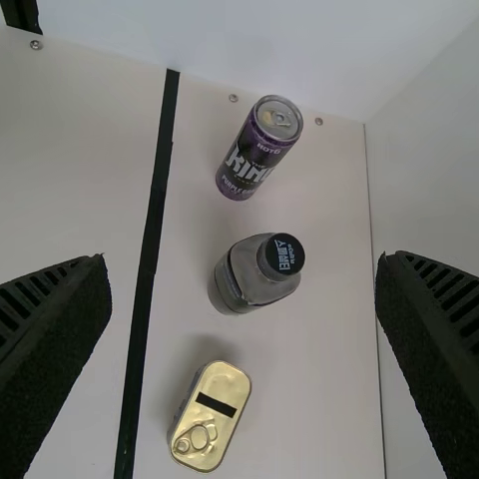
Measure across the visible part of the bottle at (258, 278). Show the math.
True span ≈ 6.3 cm
Endpoints: (243, 240), (268, 303)
Span in the image = √((268 - 243)² + (303 - 240)²) = 68 px
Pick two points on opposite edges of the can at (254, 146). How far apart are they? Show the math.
True span ≈ 5.2 cm
Endpoints: (237, 135), (278, 162)
Span in the image = √((278 - 237)² + (162 - 135)²) = 49 px
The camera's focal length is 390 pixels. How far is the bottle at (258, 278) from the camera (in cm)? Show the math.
Depth = focal length · true span / span in the image = 390 · 6.3 / 68 = 36.1 cm
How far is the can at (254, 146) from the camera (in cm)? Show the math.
Depth = focal length · true span / span in the image = 390 · 5.2 / 49 = 41.4 cm
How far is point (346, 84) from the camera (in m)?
0.571
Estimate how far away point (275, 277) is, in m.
0.337
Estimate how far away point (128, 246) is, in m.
0.452
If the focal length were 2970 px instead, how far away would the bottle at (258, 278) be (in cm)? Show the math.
Depth = focal length · true span / span in the image = 2970 · 6.3 / 68 = 275.2 cm
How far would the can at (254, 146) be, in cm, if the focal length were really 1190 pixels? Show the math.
Depth = focal length · true span / span in the image = 1190 · 5.2 / 49 = 126.3 cm
